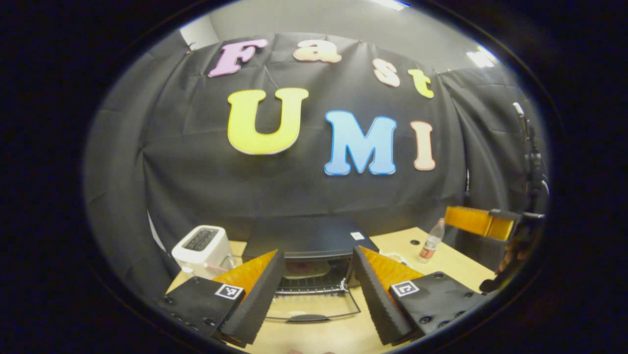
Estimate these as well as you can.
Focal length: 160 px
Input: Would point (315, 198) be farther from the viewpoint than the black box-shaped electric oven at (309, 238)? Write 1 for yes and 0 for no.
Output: 1
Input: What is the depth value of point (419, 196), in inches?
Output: 30.2 inches
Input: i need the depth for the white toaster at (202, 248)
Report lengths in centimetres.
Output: 32.8 centimetres
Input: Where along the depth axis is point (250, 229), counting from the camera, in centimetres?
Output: 62.8 centimetres
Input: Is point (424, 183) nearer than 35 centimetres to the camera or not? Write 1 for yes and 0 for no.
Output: 0
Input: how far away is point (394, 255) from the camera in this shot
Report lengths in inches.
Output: 20.8 inches
